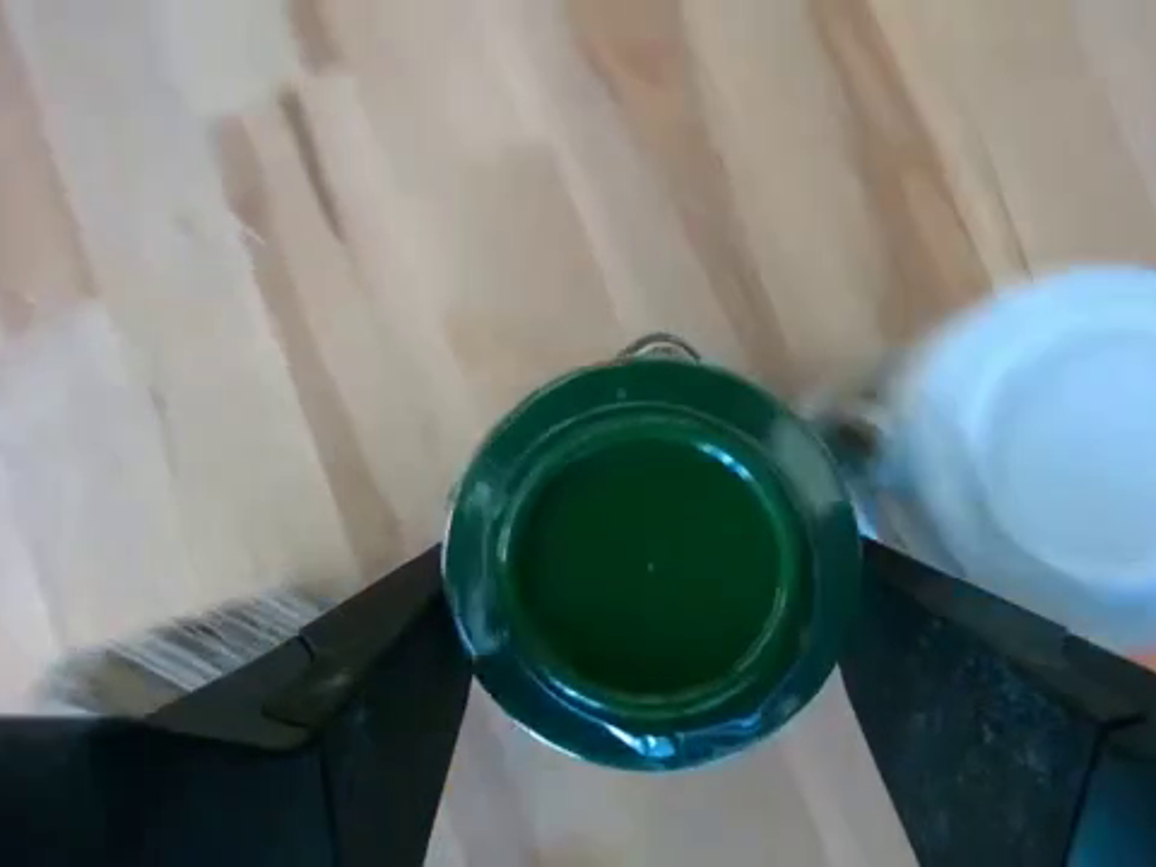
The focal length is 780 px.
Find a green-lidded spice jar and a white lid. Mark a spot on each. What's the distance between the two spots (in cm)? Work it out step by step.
Green-lidded spice jar: pixel (656, 555), depth ≈ 8.2 cm
White lid: pixel (1101, 429), depth ≈ 9.3 cm
Offset across the image ≈ 5.6 cm
Depth offset = 9.3 - 8.2 = 1.1 cm
Straight-line distance = √(offset across the image² + depth offset²) = √(5.6² + 1.1²) = 5.7 cm
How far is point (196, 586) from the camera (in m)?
0.212
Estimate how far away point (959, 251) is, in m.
0.199
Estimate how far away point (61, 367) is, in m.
0.217
